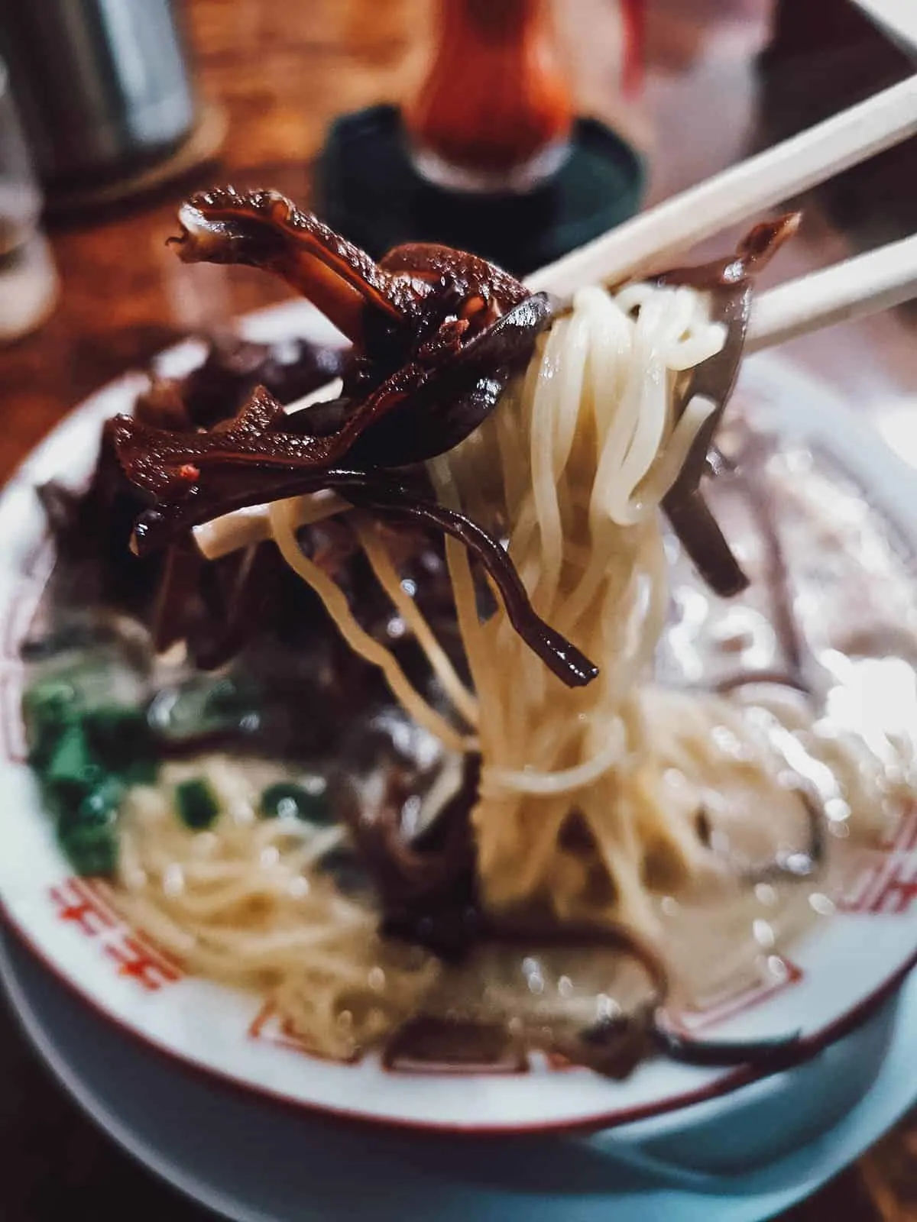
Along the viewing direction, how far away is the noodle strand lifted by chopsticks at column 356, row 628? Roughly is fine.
27 centimetres
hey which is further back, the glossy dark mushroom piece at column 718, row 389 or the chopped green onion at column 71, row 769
The chopped green onion
